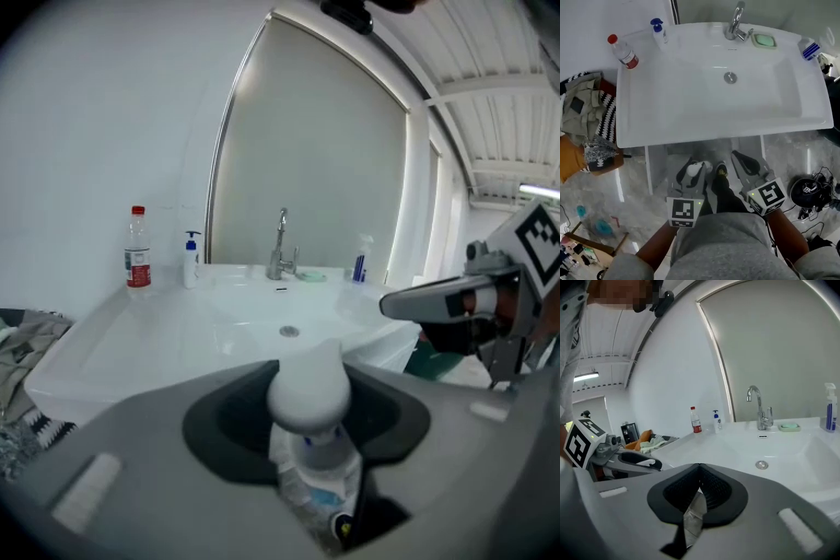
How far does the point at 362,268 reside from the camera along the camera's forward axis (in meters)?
0.731

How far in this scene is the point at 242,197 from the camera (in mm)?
731

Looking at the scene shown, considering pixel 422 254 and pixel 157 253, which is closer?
pixel 157 253

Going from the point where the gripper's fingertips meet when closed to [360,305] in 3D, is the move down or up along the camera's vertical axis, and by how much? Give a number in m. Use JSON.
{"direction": "down", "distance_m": 0.038}

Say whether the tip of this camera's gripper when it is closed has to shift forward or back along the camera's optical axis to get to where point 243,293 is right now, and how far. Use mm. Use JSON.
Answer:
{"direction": "forward", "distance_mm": 401}

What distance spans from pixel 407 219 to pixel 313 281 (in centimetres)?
135.3

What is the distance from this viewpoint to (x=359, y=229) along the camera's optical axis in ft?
3.584

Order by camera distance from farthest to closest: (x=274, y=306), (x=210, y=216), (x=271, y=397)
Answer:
1. (x=210, y=216)
2. (x=274, y=306)
3. (x=271, y=397)

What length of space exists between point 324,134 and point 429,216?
1.949 metres

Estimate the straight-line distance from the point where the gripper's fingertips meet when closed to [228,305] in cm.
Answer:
35.6

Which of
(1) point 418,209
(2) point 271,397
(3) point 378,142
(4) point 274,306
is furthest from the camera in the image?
(1) point 418,209

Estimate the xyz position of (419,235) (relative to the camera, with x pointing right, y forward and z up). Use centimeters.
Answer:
(134.2, 124.5, 43.9)

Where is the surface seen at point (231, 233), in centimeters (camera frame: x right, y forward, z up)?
(-23.3, 76.4, 22.0)

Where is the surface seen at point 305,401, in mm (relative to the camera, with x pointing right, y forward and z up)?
(10, 64, -54)

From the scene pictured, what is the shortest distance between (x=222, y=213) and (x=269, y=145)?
0.412 metres

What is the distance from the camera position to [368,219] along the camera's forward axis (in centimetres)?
110.2

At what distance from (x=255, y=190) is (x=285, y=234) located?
0.270 m

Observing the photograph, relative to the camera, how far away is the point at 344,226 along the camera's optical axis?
3.345 feet

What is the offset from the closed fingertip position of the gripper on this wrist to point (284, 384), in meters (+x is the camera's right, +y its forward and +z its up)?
(-0.021, -0.034, 0.001)

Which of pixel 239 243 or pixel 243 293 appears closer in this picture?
pixel 243 293

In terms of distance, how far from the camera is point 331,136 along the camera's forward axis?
30.88 inches

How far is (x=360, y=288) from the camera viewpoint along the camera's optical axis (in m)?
0.656

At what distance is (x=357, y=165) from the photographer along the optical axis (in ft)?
3.016

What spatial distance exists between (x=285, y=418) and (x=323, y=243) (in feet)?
3.307

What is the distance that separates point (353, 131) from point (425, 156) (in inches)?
40.43

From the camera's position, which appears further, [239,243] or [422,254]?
[422,254]

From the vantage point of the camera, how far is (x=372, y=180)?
1.011m
